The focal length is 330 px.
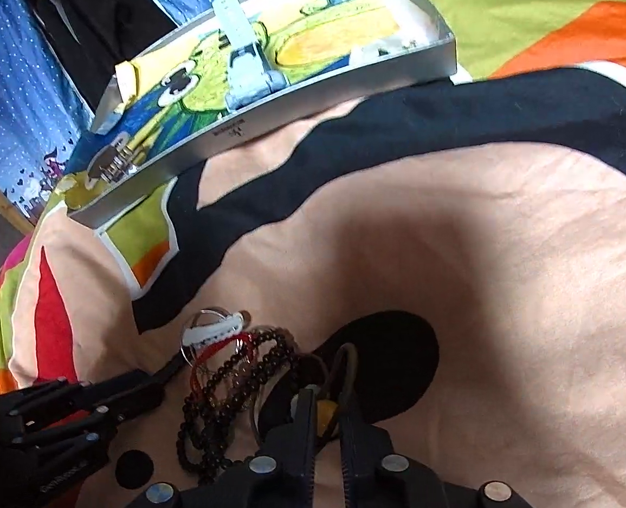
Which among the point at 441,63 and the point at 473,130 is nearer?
the point at 473,130

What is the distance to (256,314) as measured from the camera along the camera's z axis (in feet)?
0.65

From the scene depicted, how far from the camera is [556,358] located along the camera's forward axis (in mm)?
99

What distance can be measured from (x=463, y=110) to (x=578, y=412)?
16.9 centimetres

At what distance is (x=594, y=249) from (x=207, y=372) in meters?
0.23

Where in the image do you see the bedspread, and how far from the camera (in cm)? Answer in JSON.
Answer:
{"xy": [548, 317], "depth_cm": 10.8}

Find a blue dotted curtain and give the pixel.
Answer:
(6, 73)

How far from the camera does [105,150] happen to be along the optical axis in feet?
0.80

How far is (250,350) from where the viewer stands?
19.4cm

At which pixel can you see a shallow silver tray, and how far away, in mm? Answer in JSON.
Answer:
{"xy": [331, 79], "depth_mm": 189}

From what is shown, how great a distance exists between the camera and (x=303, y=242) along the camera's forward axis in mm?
190

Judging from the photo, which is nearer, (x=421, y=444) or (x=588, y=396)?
(x=588, y=396)

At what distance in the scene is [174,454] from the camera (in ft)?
0.53

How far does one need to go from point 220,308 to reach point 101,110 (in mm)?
322

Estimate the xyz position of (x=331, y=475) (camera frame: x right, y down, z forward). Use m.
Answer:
(0.007, 0.095, 0.121)

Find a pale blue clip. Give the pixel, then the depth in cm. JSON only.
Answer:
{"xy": [244, 62], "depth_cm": 19.0}

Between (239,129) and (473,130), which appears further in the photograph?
(239,129)

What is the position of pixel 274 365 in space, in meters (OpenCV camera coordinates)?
(-0.023, 0.064, 0.183)

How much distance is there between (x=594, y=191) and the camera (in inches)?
4.34

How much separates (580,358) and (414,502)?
0.295ft

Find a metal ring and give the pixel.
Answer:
(189, 355)

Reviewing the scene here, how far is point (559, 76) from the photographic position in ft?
0.44
